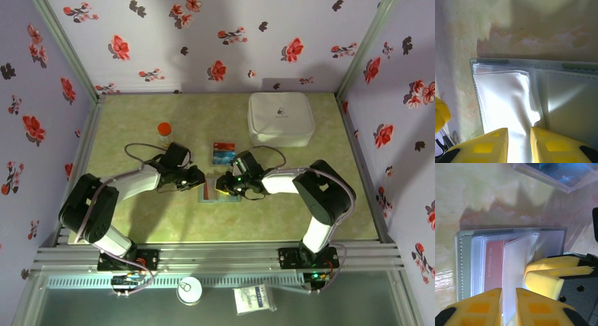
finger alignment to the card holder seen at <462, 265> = Left by 0.039 meters and up by 0.003 meters
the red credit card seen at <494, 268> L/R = Left
